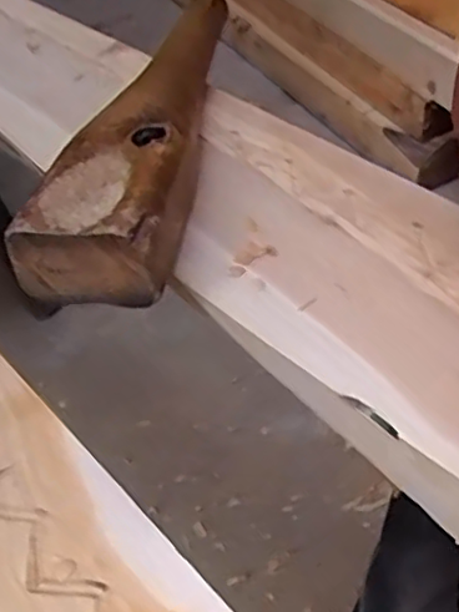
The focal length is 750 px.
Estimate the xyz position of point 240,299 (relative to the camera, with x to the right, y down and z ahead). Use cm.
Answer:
(0.5, -0.3, 35.4)

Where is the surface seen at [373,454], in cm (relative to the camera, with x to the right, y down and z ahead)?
(6.1, 6.2, 30.9)

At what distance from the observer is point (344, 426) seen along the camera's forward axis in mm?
317

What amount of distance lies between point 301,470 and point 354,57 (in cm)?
79.9

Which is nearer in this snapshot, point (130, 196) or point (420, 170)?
point (130, 196)

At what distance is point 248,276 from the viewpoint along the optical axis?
36.3 cm

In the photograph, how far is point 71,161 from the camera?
368 mm

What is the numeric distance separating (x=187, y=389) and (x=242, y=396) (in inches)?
3.29

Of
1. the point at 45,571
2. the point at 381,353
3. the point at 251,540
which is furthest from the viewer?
the point at 251,540

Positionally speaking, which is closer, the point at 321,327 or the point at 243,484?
the point at 321,327

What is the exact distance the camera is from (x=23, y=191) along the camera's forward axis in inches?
45.09

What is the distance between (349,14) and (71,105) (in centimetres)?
109.5

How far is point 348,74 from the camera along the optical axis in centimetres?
133.9

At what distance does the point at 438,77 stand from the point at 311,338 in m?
0.999

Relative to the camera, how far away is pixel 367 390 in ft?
1.006

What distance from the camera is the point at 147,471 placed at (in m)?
1.001

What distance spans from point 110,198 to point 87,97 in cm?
19.7

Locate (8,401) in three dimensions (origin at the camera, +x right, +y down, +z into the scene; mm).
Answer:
(-96, 42, 334)

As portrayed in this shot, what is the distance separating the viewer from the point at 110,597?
0.264m

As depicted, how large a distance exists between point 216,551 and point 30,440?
2.109ft

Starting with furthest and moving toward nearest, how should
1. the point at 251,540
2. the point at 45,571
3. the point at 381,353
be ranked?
the point at 251,540
the point at 381,353
the point at 45,571

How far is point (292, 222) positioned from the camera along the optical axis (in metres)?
0.385

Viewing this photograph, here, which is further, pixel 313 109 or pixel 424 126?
pixel 313 109
